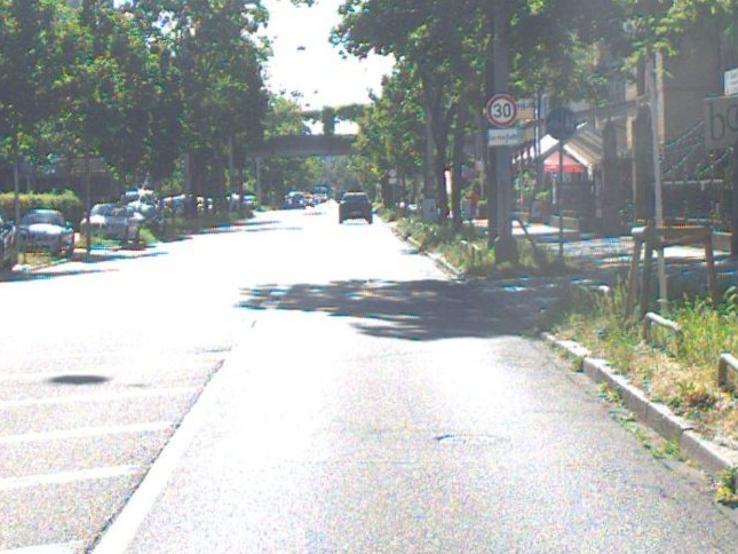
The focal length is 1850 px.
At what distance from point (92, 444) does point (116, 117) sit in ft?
177

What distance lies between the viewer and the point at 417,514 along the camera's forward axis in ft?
27.7

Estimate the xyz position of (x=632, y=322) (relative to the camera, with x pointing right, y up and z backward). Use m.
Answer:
(2.47, -0.40, -17.41)

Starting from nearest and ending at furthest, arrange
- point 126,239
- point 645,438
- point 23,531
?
1. point 23,531
2. point 645,438
3. point 126,239

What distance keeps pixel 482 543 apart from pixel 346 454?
8.08 feet

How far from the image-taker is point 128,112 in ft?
241

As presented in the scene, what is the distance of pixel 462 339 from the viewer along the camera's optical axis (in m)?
18.1

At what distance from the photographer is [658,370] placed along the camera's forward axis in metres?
13.4

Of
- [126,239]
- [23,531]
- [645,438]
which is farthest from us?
[126,239]

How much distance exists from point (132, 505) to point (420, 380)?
224 inches

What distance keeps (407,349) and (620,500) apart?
8.00 m

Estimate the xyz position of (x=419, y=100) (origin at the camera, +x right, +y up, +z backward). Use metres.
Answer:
(1.76, 5.92, -64.68)

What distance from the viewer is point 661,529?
8.31 m

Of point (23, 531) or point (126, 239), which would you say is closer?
point (23, 531)

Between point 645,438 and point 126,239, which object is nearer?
point 645,438

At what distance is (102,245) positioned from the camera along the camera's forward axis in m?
62.2

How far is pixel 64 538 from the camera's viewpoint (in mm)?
8048

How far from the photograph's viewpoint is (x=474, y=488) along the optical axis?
9212 millimetres

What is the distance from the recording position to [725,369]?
12.3 metres

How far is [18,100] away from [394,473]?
4143cm

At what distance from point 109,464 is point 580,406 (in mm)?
3942

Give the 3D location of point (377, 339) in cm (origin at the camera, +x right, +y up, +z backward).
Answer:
(8, -58, -1819)
